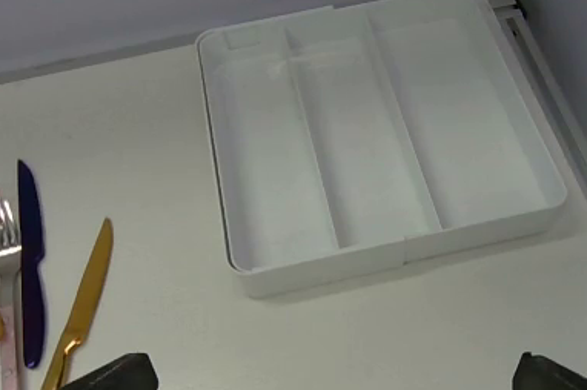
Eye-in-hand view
**If a printed copy of the photo were rotated by 180 degrees once, where would the gold knife seen at [80, 303] be, right or left?**
right

**Would a rightward sideways sweep of the gripper, in the camera's view, be the direction that could clip the gold knife seen at [80, 303]?**
no

